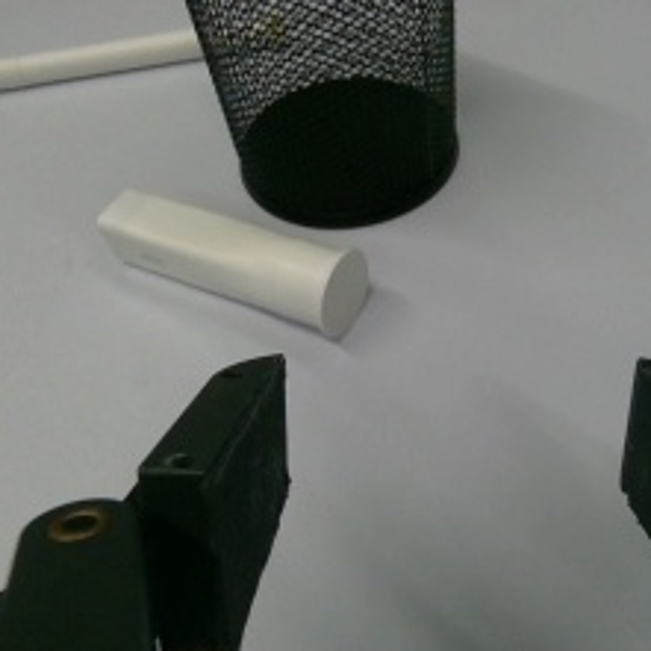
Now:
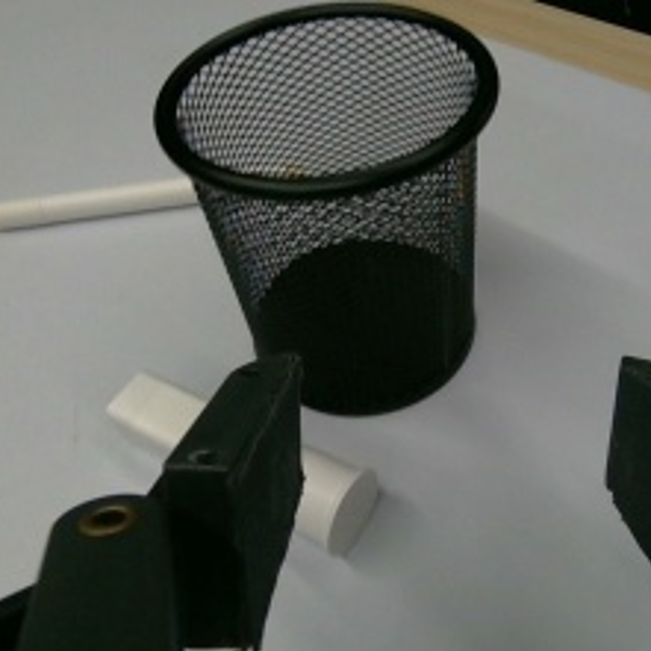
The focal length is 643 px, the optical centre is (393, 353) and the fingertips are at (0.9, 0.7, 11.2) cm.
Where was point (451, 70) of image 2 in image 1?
out of view
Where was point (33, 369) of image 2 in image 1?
[21, 208]
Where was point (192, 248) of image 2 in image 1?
[178, 101]
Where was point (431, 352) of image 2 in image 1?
[416, 169]
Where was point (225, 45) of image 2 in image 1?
out of view
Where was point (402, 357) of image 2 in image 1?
[386, 177]
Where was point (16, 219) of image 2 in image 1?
out of view
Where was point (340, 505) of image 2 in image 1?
[327, 283]
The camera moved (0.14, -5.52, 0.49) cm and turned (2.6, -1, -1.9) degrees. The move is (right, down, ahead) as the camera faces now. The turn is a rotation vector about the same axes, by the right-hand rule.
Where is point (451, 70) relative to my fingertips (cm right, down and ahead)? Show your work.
Same point in image 1: out of view, so can't triangulate
Depth ≈ 18.6 cm
Right of the camera = (x − centre x) × depth ÷ focal length = (451 − 393) × 18.6 ÷ 643 = 1.7 cm
Down from the camera = (y − centre y) × depth ÷ focal length = (70 − 353) × 18.6 ÷ 643 = -8.2 cm
Offset = (right, down, depth) − fingertips = (1.7, -8.2, 18.6) − (0.9, 0.7, 11.2) = (0.8, -8.9, 7.4) cm
Between the fingers? no
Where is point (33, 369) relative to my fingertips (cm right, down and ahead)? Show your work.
Same point in image 1: (21, 208)
Lens distortion: small
Without the rotation = (21, 208) rotated by (-2.6, 1, 1.9) degrees = (44, 228)
Disparity in y = 228 − 369 = -141 px
Pixels from centre = 228 − 353 = -125 px
Depth = (focal length × move down − pixels from centre × move ahead) ÷ disparity = (643 × (-5.52) − (-125) × 0.49) ÷ (-141) = (-3549.36 − (-61.25)) ÷ (-141) = -3488.11 ÷ (-141) = 24.7 cm
Right of the camera = (x − centre x) × depth ÷ focal length = (33 − 393) × 24.7 ÷ 643 = -13.8 cm
Down from the camera = (y − centre y) × depth ÷ focal length = (369 − 353) × 24.7 ÷ 643 = 0.6 cm
Offset = (right, down, depth) − fingertips = (-13.8, 0.6, 24.7) − (0.9, 0.7, 11.2) = (-14.7, -0.1, 13.5) cm
Between the fingers? no
